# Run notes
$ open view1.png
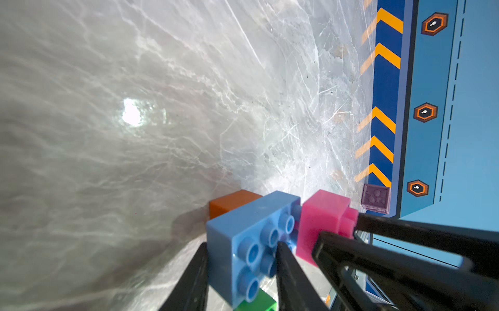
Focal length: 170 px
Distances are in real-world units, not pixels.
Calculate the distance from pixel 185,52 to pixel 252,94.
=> around 54 millimeters
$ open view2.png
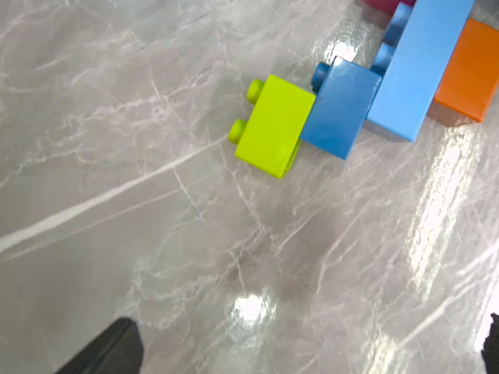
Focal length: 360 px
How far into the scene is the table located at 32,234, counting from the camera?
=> around 191 millimeters
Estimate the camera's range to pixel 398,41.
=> around 126 millimeters
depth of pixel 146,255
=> around 181 millimeters
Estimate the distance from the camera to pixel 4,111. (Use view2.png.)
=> around 189 millimeters
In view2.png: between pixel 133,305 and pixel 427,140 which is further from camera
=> pixel 133,305
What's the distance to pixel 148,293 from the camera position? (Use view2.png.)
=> around 182 millimeters
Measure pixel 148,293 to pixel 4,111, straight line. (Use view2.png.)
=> around 104 millimeters
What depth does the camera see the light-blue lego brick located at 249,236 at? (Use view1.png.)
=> around 80 millimeters
